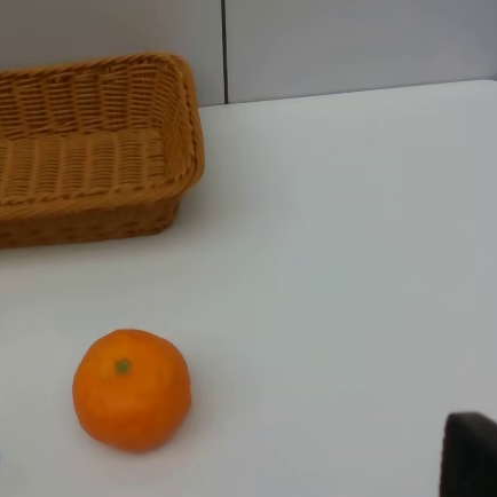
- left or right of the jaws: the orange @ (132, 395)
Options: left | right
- left
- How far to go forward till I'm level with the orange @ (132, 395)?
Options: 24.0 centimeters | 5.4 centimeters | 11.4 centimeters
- 24.0 centimeters
